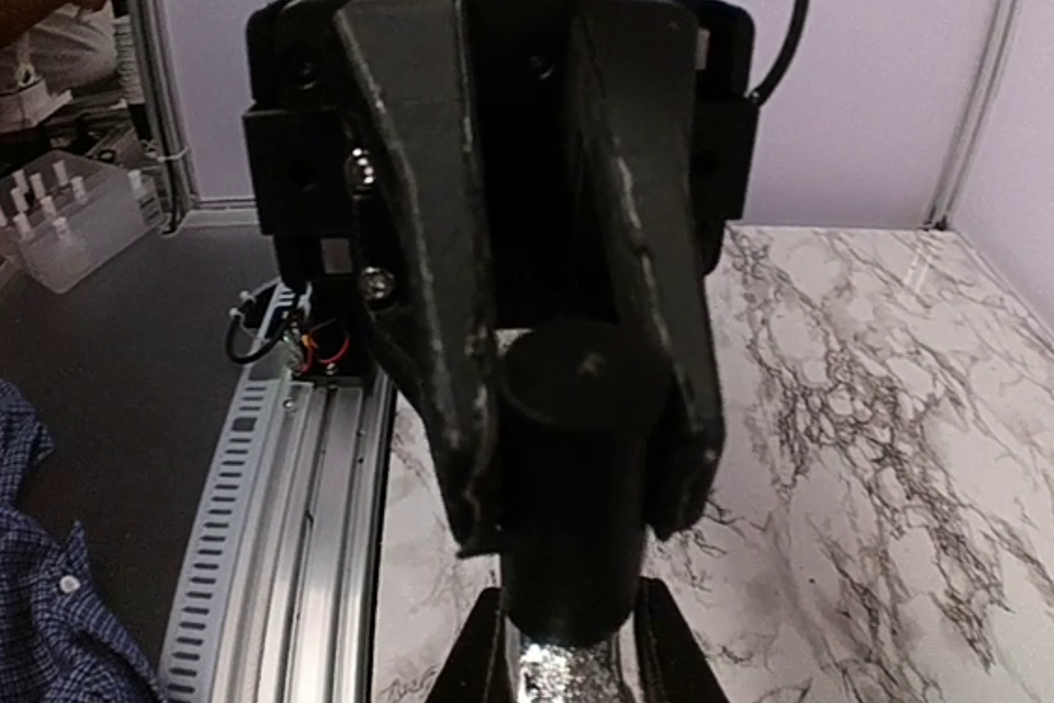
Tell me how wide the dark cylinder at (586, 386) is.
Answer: approx. 12 millimeters
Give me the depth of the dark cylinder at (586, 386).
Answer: approx. 52 millimeters
